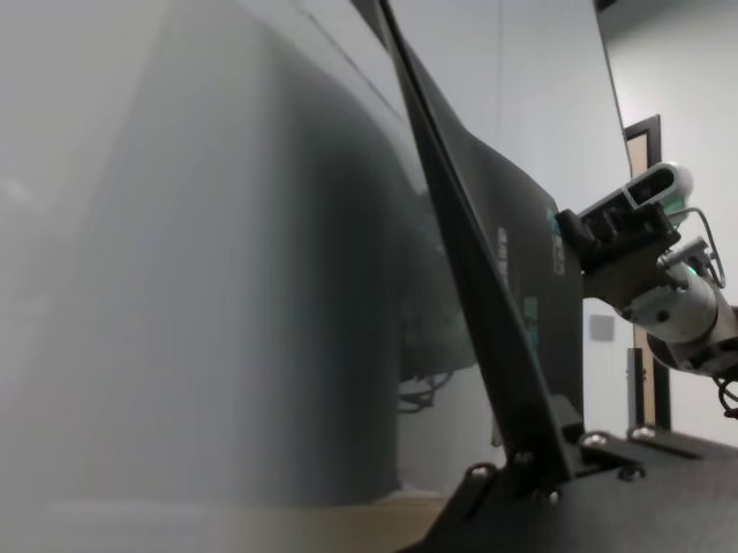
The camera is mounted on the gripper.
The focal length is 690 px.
Q1. Could you tell me how far apart pixel [95, 251] and pixel [133, 323] really are in centimetres? Don't use digits.
A1. Two centimetres

Q2. Could you tell me how far apart pixel [688, 129] and pixel [664, 33] really are in centimetres? Don't use digits.
A2. Forty-one centimetres

Q3. Could you tell me how far apart pixel [59, 487] and pixel [629, 78] really are in centimetres? Don't use digits.
A3. Two hundred eighty-one centimetres

Q4. I need to know if pixel [133, 323] is closer than 7.1 centimetres to the camera. Reply YES or NO.
A4. NO

Q5. I'd like to know how much farther pixel [688, 129] is than pixel [70, 37] from where the camera is. Give it in centimetres. Don't use digits.
A5. Two hundred twenty-three centimetres

